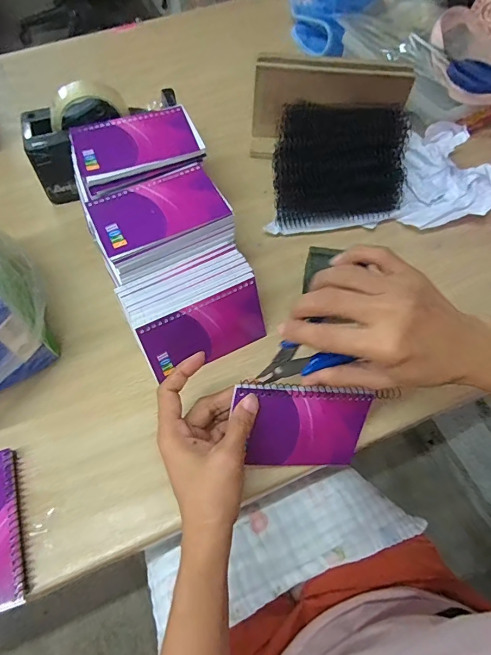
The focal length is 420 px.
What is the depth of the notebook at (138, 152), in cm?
46.2
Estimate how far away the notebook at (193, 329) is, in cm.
42.3
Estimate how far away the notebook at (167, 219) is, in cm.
41.5
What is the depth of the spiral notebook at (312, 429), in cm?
37.0
